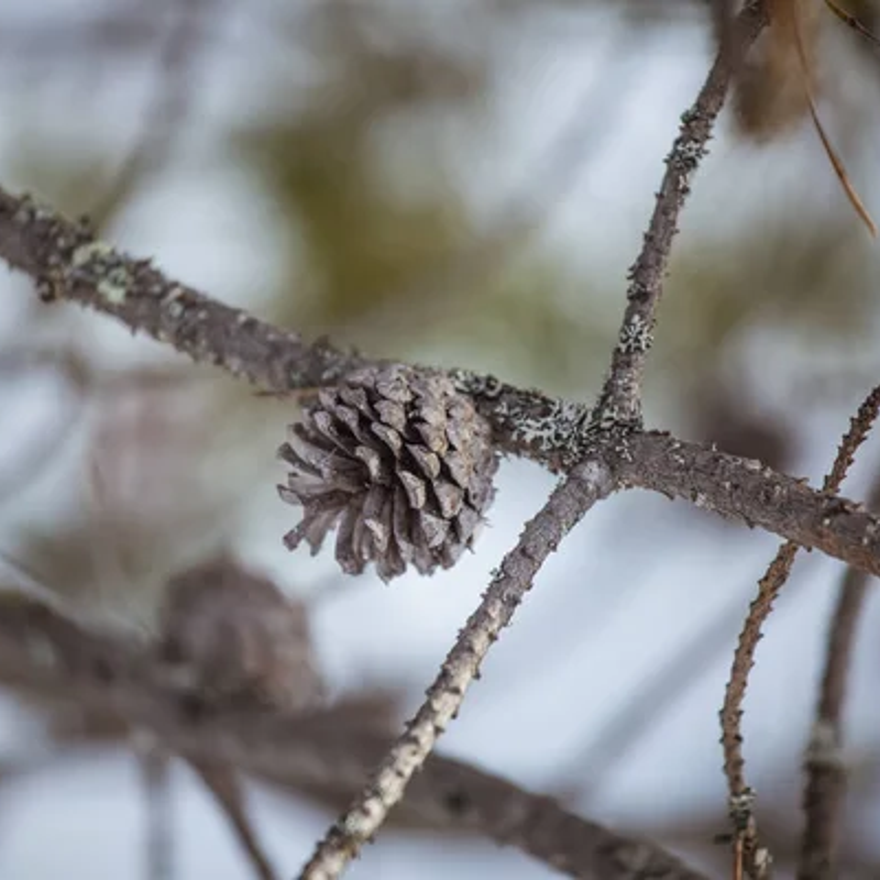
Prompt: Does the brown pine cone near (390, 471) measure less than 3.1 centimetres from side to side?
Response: no

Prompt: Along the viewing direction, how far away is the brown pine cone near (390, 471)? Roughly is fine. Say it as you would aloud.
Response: thirty-eight centimetres

